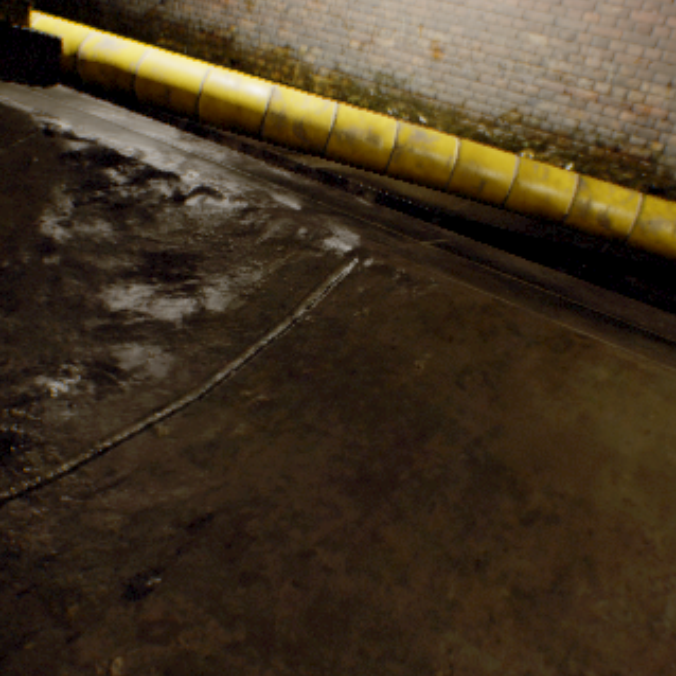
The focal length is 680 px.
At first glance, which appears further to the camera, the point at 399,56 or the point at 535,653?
the point at 399,56

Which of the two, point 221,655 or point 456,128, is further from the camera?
point 456,128

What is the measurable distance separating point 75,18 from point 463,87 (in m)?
5.86

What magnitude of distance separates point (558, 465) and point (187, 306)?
0.91 metres

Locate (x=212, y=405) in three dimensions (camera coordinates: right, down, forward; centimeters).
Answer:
(-25, 13, 139)

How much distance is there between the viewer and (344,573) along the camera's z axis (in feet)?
3.54

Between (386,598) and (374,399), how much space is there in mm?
463

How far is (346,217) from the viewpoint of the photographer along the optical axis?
86.0 inches

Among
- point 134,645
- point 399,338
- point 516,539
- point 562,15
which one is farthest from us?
point 562,15

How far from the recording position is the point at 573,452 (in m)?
1.34

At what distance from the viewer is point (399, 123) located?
195 inches

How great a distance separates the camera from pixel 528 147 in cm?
652

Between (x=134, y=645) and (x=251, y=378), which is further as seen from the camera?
(x=251, y=378)

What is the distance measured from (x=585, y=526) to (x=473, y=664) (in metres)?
0.36

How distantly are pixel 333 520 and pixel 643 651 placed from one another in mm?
513

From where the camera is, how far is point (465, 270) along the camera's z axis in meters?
1.93

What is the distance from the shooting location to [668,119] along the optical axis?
19.3ft

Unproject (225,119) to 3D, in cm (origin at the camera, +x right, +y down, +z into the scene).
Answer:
(-81, -158, 482)

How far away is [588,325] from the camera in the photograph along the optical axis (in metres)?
1.71

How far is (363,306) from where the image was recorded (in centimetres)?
164

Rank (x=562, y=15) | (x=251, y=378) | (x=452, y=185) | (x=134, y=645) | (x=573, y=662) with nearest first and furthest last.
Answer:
(x=134, y=645) < (x=573, y=662) < (x=251, y=378) < (x=452, y=185) < (x=562, y=15)

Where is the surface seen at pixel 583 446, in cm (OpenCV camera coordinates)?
(49, 21, 135)

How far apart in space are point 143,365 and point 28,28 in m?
2.43
